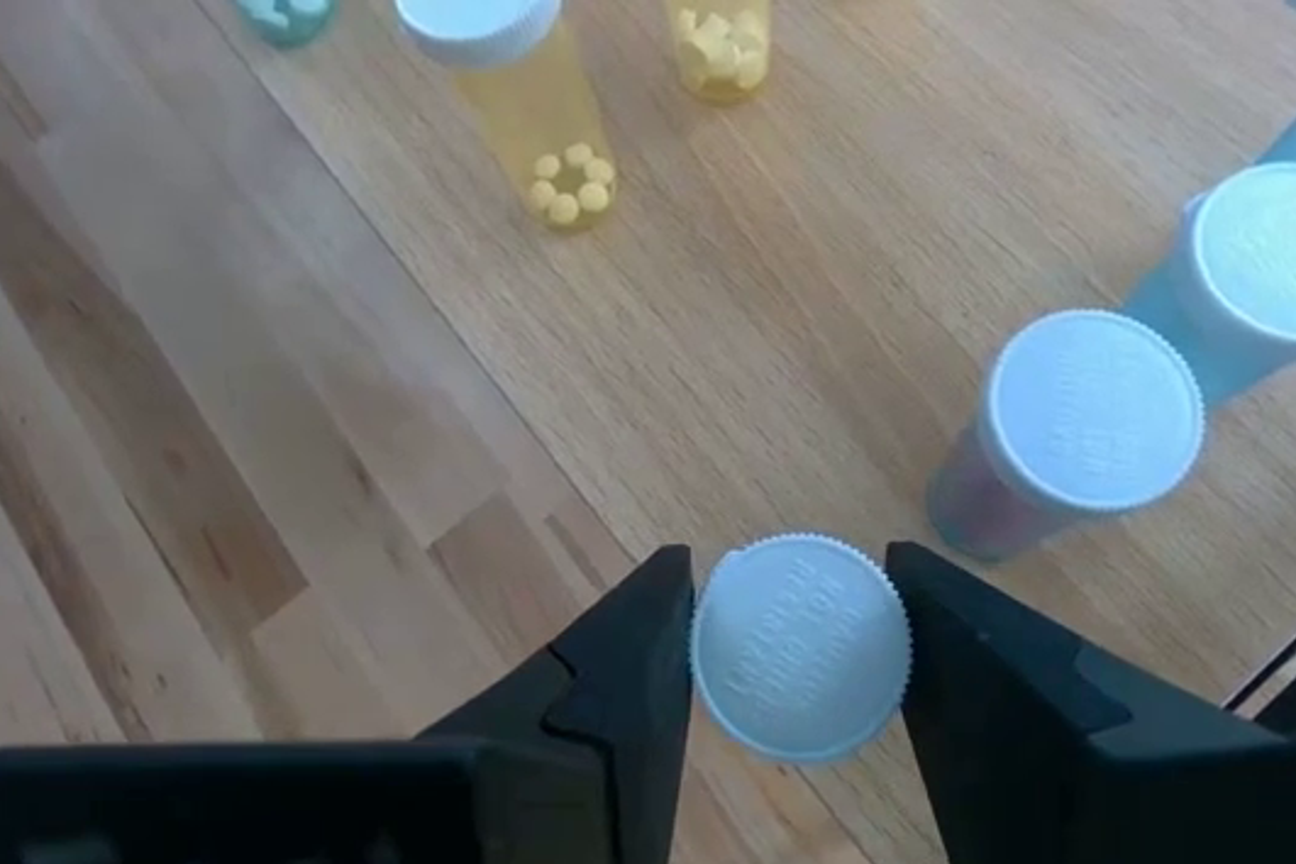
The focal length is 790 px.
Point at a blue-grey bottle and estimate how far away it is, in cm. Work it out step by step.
Location: (801, 640)
Endpoints: (801, 533), (801, 765)
Size in the image = 765 - 533 = 232 px
True size ~ 2.6 cm
Distance = focal length * true size / size in the image = 790 * 2.6 / 232 = 8.9 cm
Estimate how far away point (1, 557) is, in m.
0.33
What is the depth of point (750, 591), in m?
0.09
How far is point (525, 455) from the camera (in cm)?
32.3
